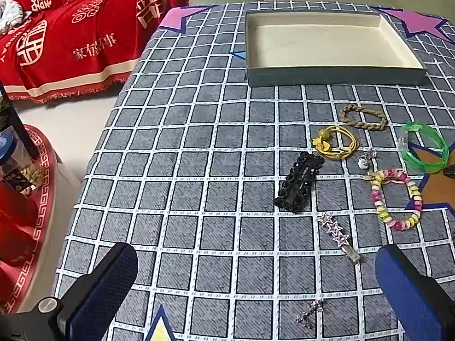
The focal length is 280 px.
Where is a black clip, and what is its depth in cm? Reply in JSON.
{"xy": [299, 181], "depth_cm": 31.1}
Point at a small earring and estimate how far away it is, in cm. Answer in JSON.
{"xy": [310, 311], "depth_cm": 22.7}
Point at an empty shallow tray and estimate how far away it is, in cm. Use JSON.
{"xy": [334, 76], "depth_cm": 40.2}
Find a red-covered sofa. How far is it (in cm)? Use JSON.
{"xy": [76, 0], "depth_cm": 118.9}
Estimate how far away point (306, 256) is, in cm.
26.3
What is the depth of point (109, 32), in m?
1.03
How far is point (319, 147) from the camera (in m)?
0.33
